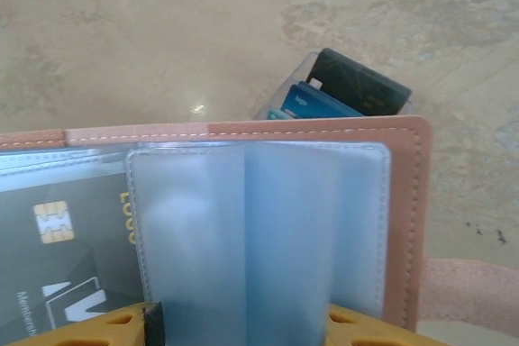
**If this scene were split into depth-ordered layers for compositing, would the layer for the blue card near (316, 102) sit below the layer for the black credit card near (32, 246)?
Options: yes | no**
yes

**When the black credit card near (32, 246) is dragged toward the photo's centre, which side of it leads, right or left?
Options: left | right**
right

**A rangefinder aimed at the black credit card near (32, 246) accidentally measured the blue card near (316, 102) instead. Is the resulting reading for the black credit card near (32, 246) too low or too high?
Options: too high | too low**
too high

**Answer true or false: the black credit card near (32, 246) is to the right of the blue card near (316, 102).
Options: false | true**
false

